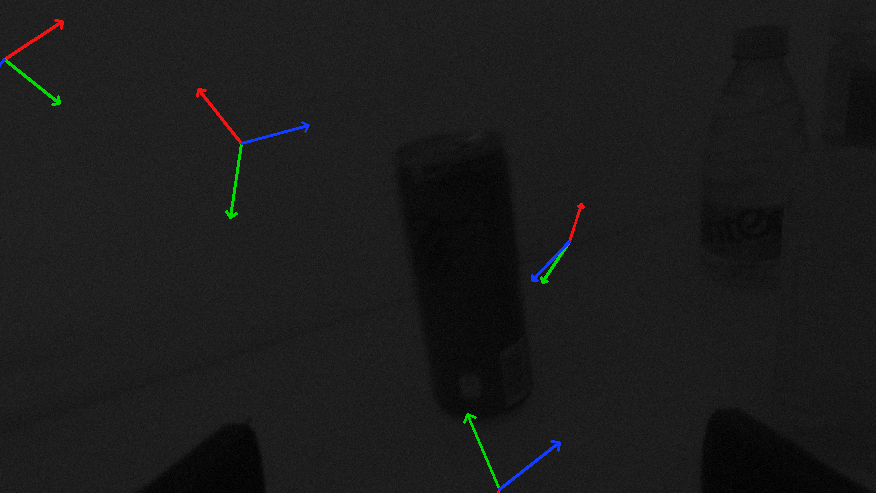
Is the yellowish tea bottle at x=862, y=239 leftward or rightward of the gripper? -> Right.
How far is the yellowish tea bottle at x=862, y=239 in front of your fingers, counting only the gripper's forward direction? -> 0.163 meters.
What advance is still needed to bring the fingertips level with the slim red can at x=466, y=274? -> 0.217 meters.
